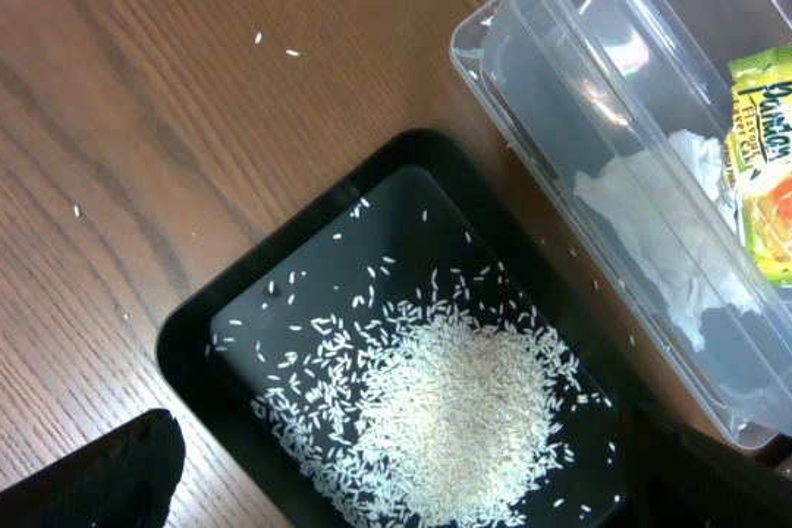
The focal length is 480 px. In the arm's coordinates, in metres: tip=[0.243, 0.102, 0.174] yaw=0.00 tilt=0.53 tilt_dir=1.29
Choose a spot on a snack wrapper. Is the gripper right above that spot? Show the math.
Snack wrapper: pixel (788, 144)
Going straight down, the gripper lands at: (343, 339)
Error right in the image ≈ 0.234 m
Error up in the image ≈ 0.109 m
Image right, in the arm's axes = (cos(yaw), sin(yaw)) = (cos(0.00), sin(0.00)) = (1.000, 0.000)
Image up, in the arm's axes = (-sin(yaw), cos(yaw)) = (0.000, 1.000)
Move = error right * image right + error up * image up = 0.234 * (1.000, 0.000) + 0.109 * (0.000, 1.000) = (0.234, 0.109) m
Target = tip + move = (0.243, 0.102) + (0.234, 0.109) = (0.477, 0.211) m
Distance to move = sqrt(0.234^2 + 0.109^2) = 0.258 m
Lined up (within 0.02 m)? 0.258 >= 0.02, so no
